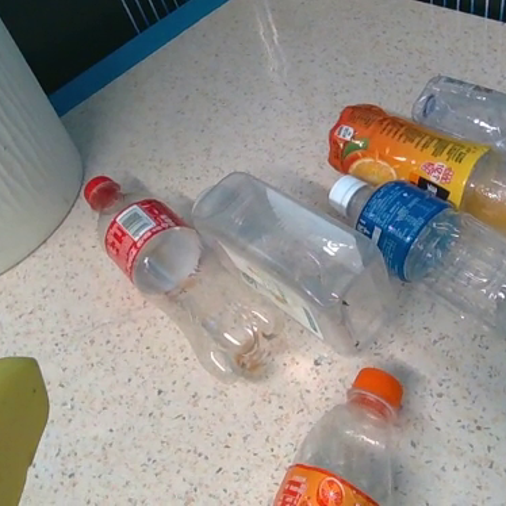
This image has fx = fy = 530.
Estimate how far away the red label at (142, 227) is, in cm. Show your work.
True size ≈ 5.5 cm
Edge pixels: (113, 258), (164, 206)
Apparent size = sqrt((164 - 113)^2 + (258 - 206)^2) = 73 px
Distance = focal length * true size / apparent size = 530 * 5.5 / 73 = 39.9 cm
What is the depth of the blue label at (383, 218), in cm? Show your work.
True size ≈ 4.2 cm
Edge pixels: (363, 208), (415, 236)
Apparent size = sqrt((415 - 363)^2 + (236 - 208)^2) = 59 px
Distance = focal length * true size / apparent size = 530 * 4.2 / 59 = 37.7 cm
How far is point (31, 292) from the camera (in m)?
0.460
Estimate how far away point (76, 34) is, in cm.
68.7
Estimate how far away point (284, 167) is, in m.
0.501
